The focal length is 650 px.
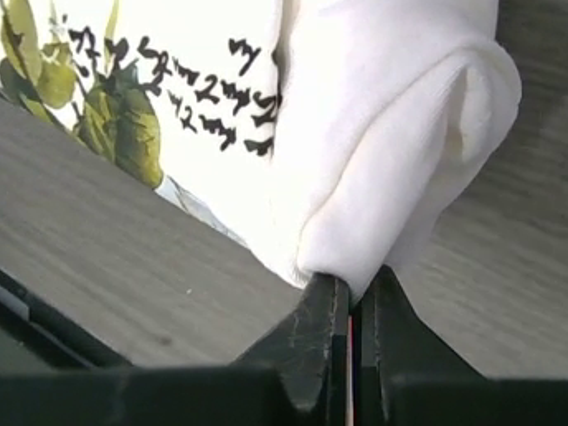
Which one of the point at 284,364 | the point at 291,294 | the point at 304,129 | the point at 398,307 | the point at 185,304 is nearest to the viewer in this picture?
the point at 284,364

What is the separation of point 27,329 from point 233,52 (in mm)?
288

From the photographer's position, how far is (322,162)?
0.130m

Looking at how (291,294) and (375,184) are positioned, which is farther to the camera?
(291,294)

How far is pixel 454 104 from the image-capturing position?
12.5 cm

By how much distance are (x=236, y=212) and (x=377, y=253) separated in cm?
4.1

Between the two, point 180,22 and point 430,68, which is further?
point 180,22

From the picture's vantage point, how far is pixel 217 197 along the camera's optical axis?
158 millimetres

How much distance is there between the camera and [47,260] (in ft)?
1.081

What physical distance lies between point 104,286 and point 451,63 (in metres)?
0.224

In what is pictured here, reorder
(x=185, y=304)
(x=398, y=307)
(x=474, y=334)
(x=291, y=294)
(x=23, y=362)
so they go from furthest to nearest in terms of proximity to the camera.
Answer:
(x=23, y=362) > (x=185, y=304) > (x=291, y=294) > (x=474, y=334) > (x=398, y=307)

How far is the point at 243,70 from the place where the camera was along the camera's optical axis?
5.58 inches

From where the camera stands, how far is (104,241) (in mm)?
291

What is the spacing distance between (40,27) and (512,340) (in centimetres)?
15.5

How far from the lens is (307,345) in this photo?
0.093 m

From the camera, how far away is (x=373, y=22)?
4.88 inches

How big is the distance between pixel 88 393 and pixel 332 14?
107 millimetres

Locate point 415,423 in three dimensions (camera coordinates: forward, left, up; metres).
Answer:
(0.033, -0.007, -0.011)

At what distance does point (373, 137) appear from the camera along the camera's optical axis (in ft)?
0.408

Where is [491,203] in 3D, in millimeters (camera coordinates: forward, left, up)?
(164, -54, 2)

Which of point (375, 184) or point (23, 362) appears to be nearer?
point (375, 184)

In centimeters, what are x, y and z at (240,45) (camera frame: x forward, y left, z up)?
(14.1, 0.9, 3.6)

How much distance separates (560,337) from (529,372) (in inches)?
0.61
